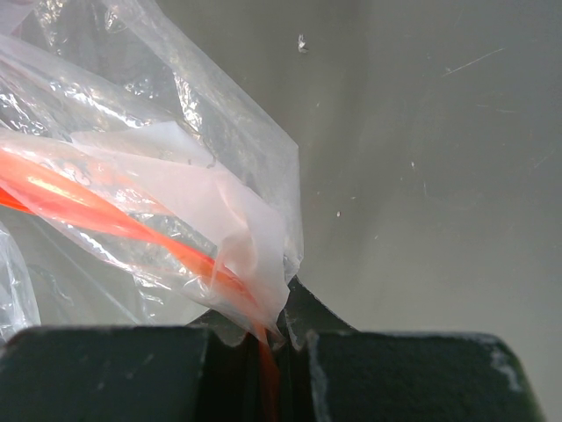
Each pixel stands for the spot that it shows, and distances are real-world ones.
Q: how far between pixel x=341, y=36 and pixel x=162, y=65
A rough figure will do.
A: Just about 96 mm.
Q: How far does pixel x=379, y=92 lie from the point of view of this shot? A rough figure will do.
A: That's 158 mm.
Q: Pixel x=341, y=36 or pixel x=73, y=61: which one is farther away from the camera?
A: The more distant is pixel x=73, y=61.
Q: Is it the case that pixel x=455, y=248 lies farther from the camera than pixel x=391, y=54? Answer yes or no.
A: yes
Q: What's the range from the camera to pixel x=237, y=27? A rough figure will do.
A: The camera is 164 mm from pixel x=237, y=27.
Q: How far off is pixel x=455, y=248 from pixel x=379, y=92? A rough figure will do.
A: Close to 90 mm.
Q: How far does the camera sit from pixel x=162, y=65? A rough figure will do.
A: It's 184 mm away.
